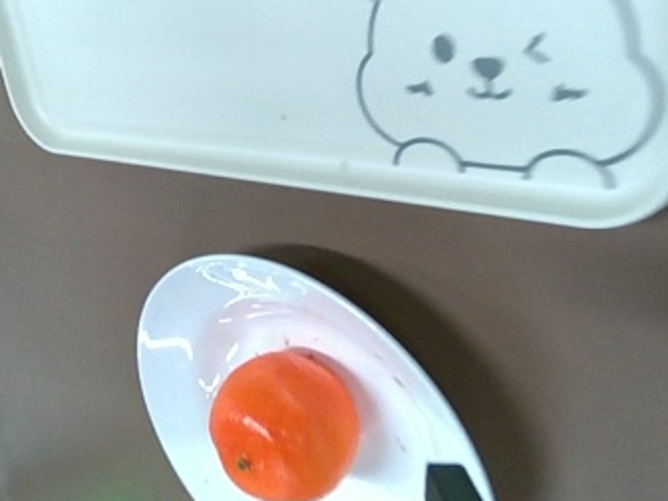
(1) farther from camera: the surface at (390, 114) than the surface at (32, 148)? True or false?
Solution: false
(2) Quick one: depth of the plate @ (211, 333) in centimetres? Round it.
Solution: 42 centimeters
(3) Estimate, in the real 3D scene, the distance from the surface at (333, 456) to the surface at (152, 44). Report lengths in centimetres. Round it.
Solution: 22 centimeters
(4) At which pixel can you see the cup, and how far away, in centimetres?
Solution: not in this picture
